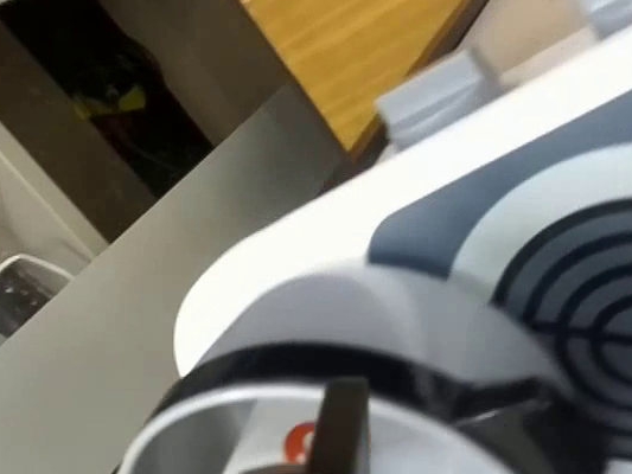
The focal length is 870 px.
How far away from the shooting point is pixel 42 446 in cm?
60.2

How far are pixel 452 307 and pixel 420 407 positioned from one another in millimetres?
41

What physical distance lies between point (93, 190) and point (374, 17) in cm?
33.2

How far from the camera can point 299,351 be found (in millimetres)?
203

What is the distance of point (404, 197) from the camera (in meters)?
0.23

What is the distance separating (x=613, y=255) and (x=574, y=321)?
25mm

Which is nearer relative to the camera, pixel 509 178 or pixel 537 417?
pixel 537 417

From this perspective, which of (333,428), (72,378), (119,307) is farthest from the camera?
(119,307)

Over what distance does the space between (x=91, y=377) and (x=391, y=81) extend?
0.36m

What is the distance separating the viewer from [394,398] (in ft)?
0.62

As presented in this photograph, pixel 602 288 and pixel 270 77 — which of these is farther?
pixel 270 77

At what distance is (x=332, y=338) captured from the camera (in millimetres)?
205

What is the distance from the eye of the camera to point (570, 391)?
0.25 metres

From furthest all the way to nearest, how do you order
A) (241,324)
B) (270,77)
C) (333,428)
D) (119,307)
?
(270,77) → (119,307) → (241,324) → (333,428)

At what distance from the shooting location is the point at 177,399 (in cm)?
20.7

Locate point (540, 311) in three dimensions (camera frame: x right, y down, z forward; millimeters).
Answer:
(62, 21, 237)

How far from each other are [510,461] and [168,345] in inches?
21.89

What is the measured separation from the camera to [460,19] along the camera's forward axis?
20.29 inches

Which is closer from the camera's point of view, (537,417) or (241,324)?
(537,417)

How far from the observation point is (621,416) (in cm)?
24.5

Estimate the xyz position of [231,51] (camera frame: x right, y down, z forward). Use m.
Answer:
(-0.094, -0.214, 1.058)

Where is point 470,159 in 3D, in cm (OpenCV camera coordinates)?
(3.9, -2.0, 22.0)

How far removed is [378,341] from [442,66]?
10.4 centimetres
